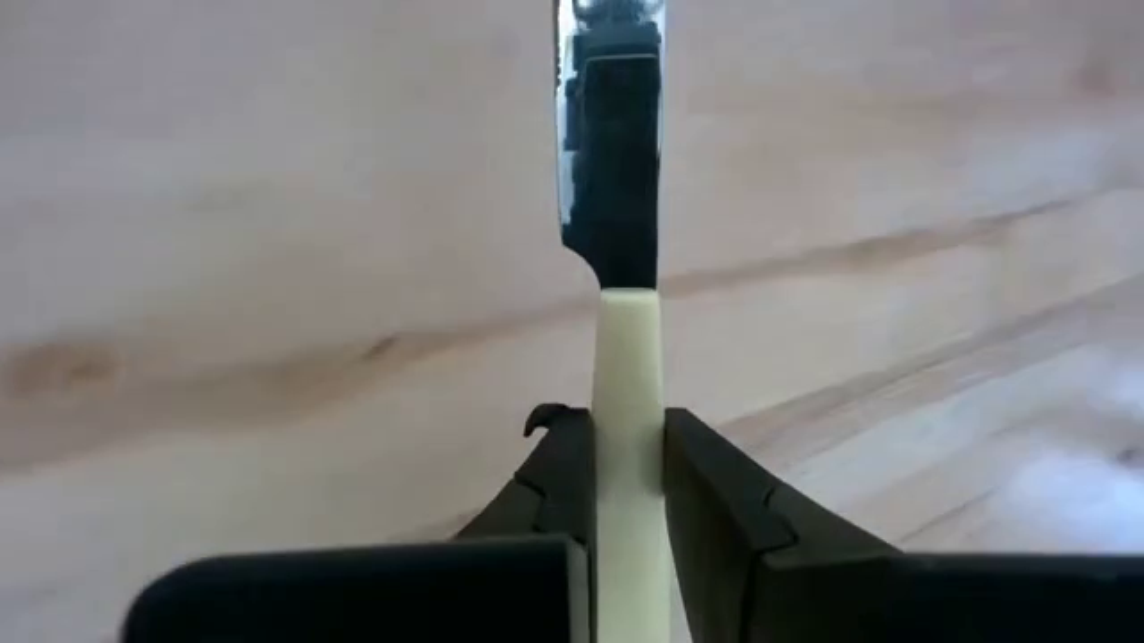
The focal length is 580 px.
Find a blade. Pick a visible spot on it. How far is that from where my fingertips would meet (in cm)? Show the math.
Where the fingertips would meet: pixel (630, 428), depth ≈ 11.0 cm
Blade: pixel (610, 29), depth ≈ 8.1 cm
Forward = object depth - fingertip depth = 8.1 - 11.0 = -2.9 cm
Right of the fingertips ≈ -0.5 cm
Down from the fingertips ≈ -6.1 cm
Straight-line distance = √(forward² + right² + down²) = √((-2.9)² + (-0.5)² + (-6.1)²) = 6.8 cm
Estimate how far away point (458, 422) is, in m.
0.15
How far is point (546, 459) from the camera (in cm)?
8.1
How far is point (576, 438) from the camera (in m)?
0.09
